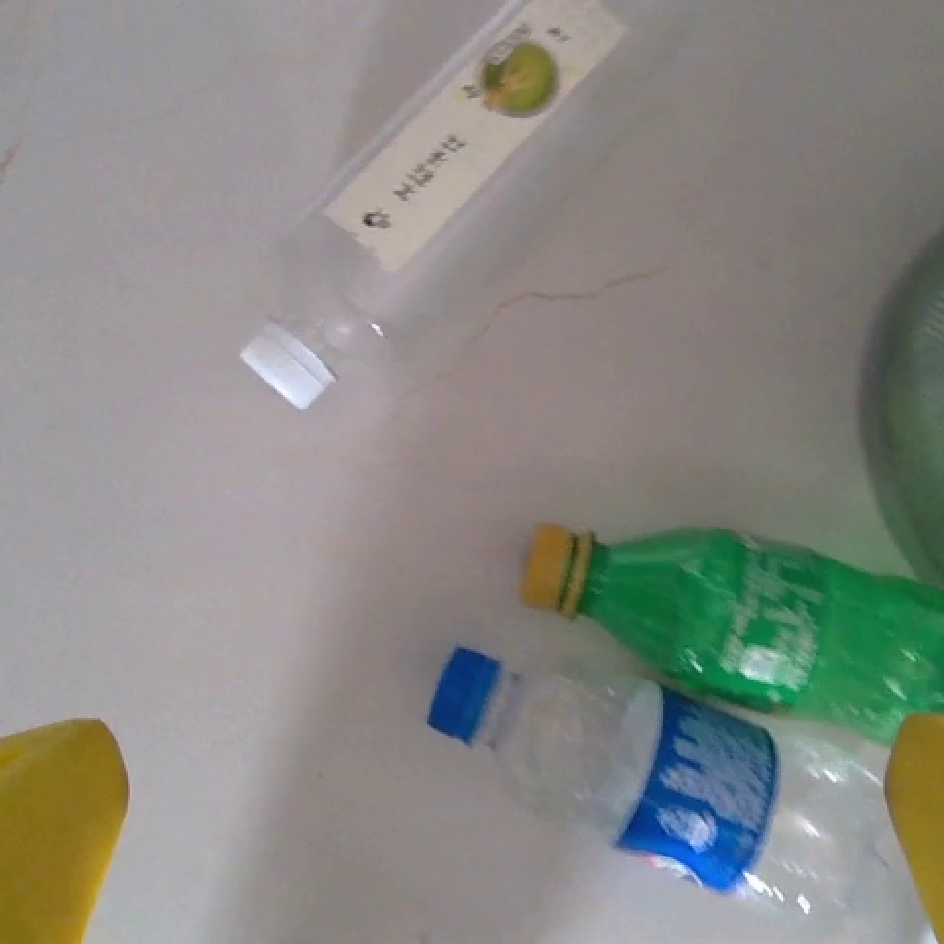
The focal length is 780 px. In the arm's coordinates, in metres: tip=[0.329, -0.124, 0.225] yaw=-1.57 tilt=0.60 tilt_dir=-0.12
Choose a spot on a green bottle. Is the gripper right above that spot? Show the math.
Green bottle: pixel (758, 624)
Going straight down, the gripper lands at: (462, 648)
Gap right in the picture: about 0.093 m
Gap up in the picture: about 0.008 m
Picture right, in the arm's axes = (cos(yaw), sin(yaw)) = (cos(-1.57), sin(-1.57)) = (0.001, -1.000)
Picture up, in the arm's axes = (-sin(yaw), cos(yaw)) = (1.000, 0.001)
Move = gap right * picture right + gap up * picture up = 0.093 * (0.001, -1.000) + 0.008 * (1.000, 0.001) = (0.008, -0.093) m
Target = tip + move = (0.329, -0.124) + (0.008, -0.093) = (0.337, -0.217) m
Length of the move = sqrt(0.008^2 + (-0.093)^2) = 0.093 m
Lined up (within 0.02 m)? 0.093 >= 0.02, so no
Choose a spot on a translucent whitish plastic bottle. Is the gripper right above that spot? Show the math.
Translucent whitish plastic bottle: pixel (396, 254)
Going straight down, the gripper lands at: (462, 648)
Gap right in the picture: about -0.021 m
Gap up in the picture: about 0.130 m
Picture right, in the arm's axes = (cos(yaw), sin(yaw)) = (cos(-1.57), sin(-1.57)) = (0.001, -1.000)
Picture up, in the arm's axes = (-sin(yaw), cos(yaw)) = (1.000, 0.001)
Move = gap right * picture right + gap up * picture up = -0.021 * (0.001, -1.000) + 0.130 * (1.000, 0.001) = (0.130, 0.021) m
Target = tip + move = (0.329, -0.124) + (0.130, 0.021) = (0.459, -0.103) m
Length of the move = sqrt(0.130^2 + 0.021^2) = 0.132 m
Lined up (within 0.02 m)? 0.132 >= 0.02, so no
